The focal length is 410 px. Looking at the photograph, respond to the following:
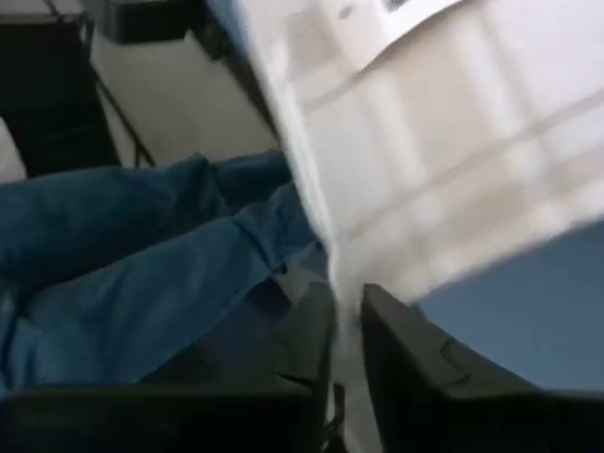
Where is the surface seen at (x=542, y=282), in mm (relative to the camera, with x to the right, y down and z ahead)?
(91, 21, 151)

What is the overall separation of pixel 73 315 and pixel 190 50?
3.945ft

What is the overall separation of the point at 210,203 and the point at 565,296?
2.485 ft

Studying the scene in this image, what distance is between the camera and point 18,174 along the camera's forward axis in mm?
1822

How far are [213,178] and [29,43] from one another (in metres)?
1.958

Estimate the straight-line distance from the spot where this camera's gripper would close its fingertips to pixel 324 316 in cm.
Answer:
2.7

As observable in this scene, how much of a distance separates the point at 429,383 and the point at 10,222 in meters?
0.707

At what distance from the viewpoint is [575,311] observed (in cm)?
14.6

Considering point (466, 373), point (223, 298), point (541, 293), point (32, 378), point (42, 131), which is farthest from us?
point (42, 131)

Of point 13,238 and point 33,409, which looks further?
point 13,238

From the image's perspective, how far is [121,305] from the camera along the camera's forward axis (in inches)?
23.40

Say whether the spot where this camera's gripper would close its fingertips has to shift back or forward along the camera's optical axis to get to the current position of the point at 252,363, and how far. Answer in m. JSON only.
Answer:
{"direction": "back", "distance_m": 0.044}

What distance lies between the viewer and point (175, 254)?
666mm

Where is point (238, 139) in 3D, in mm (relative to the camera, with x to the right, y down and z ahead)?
(-231, -319, 1495)

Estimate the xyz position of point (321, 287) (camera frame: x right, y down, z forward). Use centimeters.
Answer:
(0.5, 1.5, 10.0)

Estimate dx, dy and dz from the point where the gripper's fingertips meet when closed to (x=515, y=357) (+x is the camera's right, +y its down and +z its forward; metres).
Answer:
(0.079, 0.037, 0.063)

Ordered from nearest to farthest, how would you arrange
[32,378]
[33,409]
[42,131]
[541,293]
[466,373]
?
[33,409] → [466,373] → [541,293] → [32,378] → [42,131]

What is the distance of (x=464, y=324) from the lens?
0.599 ft

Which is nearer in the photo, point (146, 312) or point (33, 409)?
point (33, 409)

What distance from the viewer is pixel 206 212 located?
0.841 m

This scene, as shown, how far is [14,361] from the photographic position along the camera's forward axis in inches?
20.62

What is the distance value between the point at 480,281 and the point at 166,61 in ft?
5.604

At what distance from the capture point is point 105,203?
712mm

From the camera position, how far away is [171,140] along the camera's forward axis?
1.836m

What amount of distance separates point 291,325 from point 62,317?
0.591 m

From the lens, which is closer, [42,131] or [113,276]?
[113,276]

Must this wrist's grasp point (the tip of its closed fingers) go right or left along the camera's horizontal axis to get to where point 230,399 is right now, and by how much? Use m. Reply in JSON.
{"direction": "left", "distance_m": 0.019}
